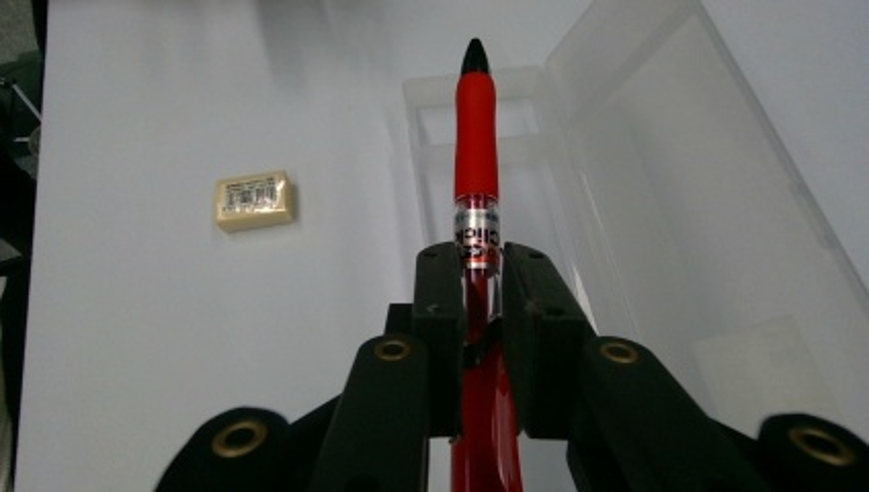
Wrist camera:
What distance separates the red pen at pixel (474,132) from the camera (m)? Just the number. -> 0.097
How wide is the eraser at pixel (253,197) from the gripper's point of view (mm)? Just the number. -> 24
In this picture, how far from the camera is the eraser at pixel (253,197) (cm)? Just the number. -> 20.3
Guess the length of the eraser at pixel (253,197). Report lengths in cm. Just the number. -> 3.4
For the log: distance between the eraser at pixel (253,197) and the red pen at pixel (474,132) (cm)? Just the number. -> 13.9
